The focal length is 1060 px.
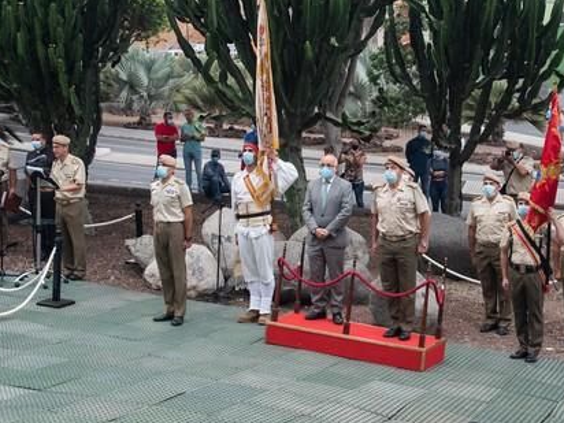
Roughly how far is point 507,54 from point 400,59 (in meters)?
1.56

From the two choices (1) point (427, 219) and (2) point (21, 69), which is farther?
(2) point (21, 69)

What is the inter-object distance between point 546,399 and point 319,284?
2.49 m

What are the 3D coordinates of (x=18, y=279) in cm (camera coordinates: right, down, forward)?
(-292, 76, 1169)

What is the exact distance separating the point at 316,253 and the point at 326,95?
4.38m

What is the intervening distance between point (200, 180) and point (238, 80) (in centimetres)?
392

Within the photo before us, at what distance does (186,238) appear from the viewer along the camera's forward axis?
10.4 metres

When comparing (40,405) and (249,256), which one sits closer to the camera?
(40,405)

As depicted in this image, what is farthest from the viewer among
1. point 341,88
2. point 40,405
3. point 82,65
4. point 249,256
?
point 341,88

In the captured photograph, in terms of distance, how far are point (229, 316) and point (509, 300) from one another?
2.81 m

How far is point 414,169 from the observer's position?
1733 cm

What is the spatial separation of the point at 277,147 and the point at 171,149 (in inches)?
323

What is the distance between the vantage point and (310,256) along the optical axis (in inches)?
398

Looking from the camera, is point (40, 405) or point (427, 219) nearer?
point (40, 405)

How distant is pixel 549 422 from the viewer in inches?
301

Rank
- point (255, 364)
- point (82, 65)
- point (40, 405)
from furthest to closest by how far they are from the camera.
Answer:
1. point (82, 65)
2. point (255, 364)
3. point (40, 405)

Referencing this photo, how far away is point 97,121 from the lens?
51.3 feet

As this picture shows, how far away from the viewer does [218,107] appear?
31645 mm

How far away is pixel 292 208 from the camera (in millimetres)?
14561

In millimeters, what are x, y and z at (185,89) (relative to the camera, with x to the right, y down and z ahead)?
(-2968, -3745, 32617)

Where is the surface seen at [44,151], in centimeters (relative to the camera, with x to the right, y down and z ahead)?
(-306, -78, 1361)

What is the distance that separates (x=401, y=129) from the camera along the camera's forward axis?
35.6m

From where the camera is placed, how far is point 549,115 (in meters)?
9.26
